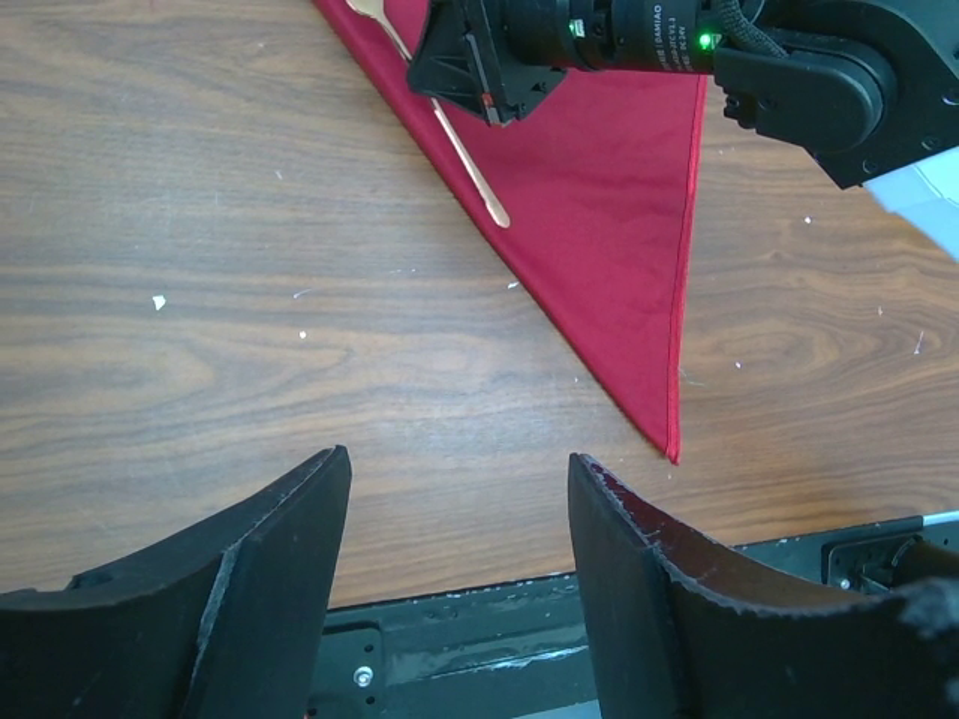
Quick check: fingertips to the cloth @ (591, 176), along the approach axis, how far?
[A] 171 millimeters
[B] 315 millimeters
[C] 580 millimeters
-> [B]
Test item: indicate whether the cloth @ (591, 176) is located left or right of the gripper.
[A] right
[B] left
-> [A]
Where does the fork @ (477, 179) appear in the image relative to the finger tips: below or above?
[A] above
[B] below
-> [A]
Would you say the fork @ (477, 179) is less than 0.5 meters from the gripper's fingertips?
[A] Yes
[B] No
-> [A]
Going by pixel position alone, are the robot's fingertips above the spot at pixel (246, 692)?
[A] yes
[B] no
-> [A]
